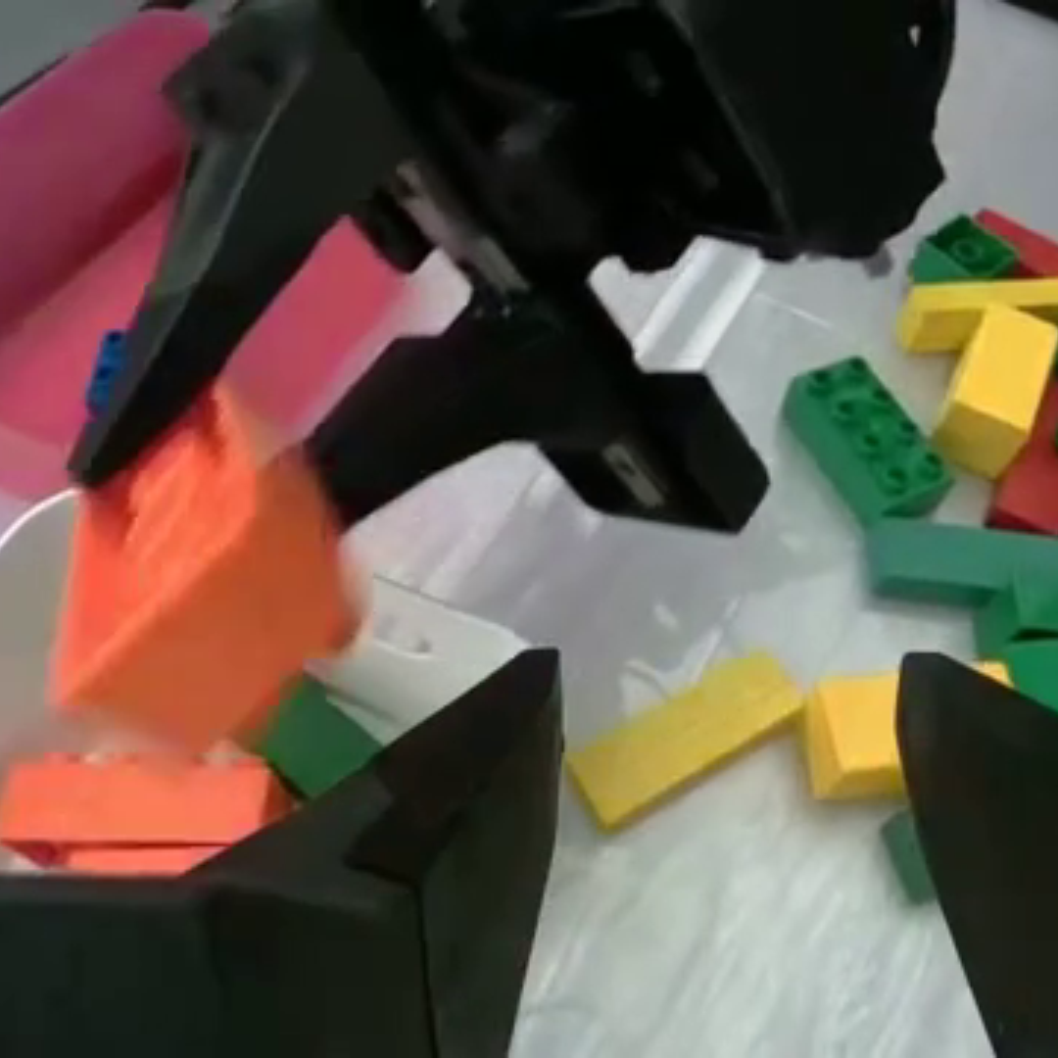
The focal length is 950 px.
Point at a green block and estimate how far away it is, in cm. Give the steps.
Pixel: (859, 436)
Opposite edges: (811, 371), (920, 517)
Size in pixels = √((920 − 811)² + (517 − 371)²) = 182 px
True size ≈ 6.8 cm
Depth = focal length × true size ÷ size in pixels = 950 × 6.8 ÷ 182 = 35.5 cm
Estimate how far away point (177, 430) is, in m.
0.151
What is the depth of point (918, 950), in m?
0.272
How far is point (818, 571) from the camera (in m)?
0.337
